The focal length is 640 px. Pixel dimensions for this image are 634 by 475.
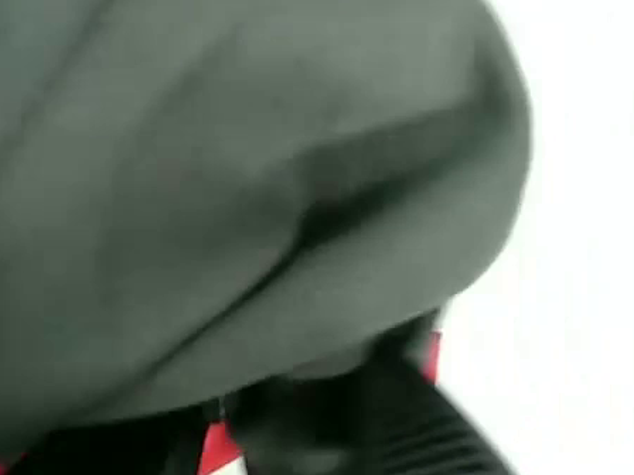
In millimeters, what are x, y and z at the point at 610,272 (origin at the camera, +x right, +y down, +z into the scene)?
(68, 8, 155)

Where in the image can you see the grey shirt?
(130, 150)

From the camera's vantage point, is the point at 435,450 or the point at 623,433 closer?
the point at 435,450

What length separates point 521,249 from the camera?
149 millimetres

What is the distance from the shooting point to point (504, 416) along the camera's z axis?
0.568ft

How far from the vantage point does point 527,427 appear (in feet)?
0.578

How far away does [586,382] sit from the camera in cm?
17.1

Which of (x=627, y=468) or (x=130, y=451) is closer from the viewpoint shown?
(x=130, y=451)

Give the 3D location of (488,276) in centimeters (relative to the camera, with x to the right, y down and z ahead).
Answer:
(3.9, 0.9, 15.1)

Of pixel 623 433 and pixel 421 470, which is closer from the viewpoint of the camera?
pixel 421 470

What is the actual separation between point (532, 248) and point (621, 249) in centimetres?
2.1

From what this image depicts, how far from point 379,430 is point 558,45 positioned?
0.268 feet

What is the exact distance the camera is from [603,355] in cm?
16.7

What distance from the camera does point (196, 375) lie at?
10.9 cm

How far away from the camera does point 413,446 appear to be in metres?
0.094

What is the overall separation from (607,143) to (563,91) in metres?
0.016

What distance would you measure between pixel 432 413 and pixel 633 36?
84 mm

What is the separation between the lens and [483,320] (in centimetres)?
15.7
